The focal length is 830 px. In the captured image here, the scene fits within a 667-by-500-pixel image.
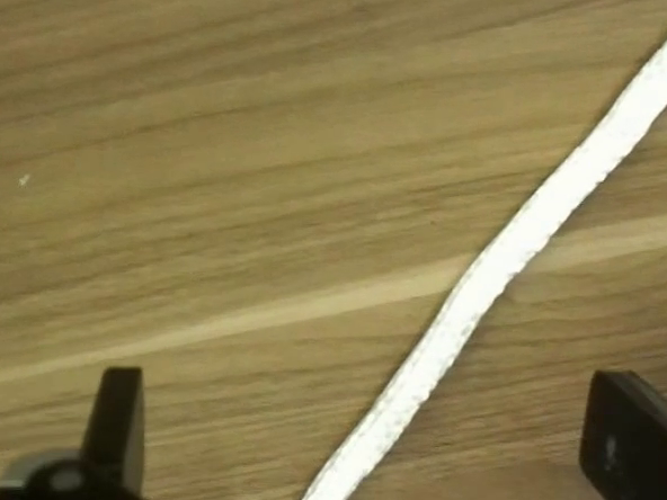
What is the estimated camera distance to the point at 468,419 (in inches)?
12.61

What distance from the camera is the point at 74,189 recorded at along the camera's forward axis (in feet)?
0.863

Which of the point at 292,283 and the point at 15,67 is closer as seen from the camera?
the point at 15,67

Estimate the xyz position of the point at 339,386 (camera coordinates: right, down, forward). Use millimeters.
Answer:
(2, 50, 304)

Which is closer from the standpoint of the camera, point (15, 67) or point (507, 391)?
point (15, 67)

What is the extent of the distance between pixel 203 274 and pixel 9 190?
70 millimetres

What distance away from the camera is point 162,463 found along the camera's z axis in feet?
0.965

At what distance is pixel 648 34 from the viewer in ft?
0.980

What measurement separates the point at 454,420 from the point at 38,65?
0.196 metres

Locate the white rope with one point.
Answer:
[540, 212]

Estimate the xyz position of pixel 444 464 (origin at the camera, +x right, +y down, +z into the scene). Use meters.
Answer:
(0.042, 0.082, 0.323)

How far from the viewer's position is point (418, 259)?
0.298 meters

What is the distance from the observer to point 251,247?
28.2cm

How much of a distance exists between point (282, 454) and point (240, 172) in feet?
0.350

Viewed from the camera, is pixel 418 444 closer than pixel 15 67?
No

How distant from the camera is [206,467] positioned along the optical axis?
299 mm

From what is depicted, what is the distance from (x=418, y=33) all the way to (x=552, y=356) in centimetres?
13.0

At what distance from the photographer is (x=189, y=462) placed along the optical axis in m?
0.296
